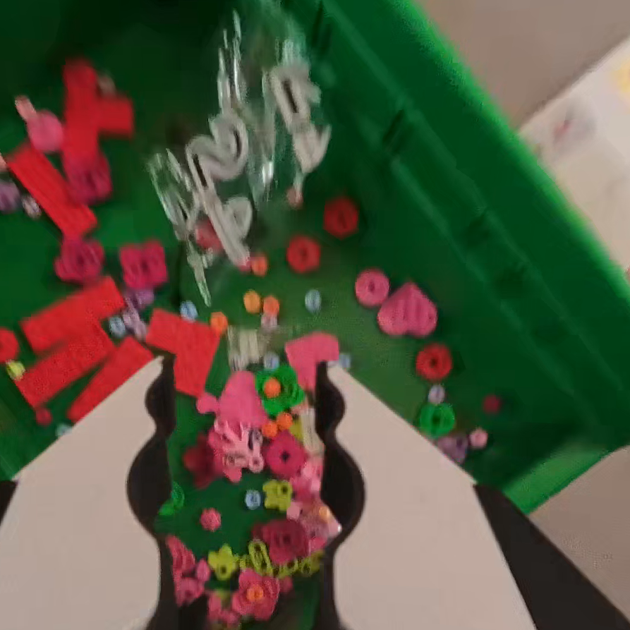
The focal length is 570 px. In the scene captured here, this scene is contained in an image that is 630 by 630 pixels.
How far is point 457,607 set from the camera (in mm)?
70

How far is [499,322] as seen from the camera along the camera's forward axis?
0.796 feet

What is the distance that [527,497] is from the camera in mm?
224

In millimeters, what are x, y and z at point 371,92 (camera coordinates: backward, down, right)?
(-230, -75, 17)

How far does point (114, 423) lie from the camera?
10.1cm

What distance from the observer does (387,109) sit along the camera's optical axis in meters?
0.23

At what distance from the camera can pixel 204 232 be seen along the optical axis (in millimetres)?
271

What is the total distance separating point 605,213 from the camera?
292mm

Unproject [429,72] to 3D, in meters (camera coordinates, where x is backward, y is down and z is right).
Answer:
(-0.201, -0.070, 0.033)

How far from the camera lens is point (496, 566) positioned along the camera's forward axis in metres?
0.08

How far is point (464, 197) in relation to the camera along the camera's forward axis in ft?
0.72
